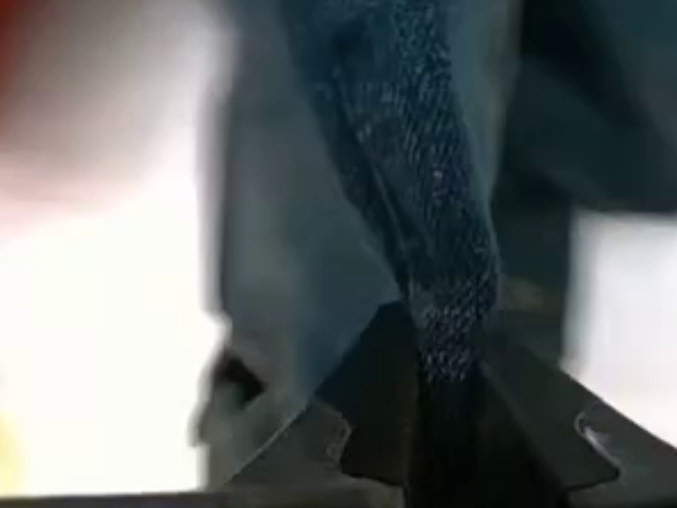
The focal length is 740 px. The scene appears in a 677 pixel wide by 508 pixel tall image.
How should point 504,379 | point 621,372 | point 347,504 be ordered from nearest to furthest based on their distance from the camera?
point 347,504
point 504,379
point 621,372

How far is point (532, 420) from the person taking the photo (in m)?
0.070

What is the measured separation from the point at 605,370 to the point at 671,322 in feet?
0.157

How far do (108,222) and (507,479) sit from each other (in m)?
0.398

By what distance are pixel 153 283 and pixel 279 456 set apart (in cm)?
38.5

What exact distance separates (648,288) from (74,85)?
35.8 centimetres

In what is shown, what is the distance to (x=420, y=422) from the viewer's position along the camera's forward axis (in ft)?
0.256

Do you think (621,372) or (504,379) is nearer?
(504,379)

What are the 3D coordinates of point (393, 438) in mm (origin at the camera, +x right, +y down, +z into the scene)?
(5, 17, 67)

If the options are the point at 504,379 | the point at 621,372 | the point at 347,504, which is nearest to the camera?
the point at 347,504

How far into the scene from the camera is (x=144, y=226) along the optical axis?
43.7cm

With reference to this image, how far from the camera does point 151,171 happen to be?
1.434ft

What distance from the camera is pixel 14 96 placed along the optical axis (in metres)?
0.438

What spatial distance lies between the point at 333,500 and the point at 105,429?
16.88 inches

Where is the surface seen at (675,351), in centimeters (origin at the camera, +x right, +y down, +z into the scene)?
(19.6, 5.7, 42.2)

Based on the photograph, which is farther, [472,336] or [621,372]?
[621,372]

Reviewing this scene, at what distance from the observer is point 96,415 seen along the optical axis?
434mm

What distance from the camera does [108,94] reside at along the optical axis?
437 millimetres

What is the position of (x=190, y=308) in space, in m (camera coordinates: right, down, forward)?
(-0.086, 0.031, 0.436)

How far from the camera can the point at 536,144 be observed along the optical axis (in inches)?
14.16

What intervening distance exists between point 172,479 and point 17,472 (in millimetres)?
86

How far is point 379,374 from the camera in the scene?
0.082 metres

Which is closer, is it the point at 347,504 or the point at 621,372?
the point at 347,504
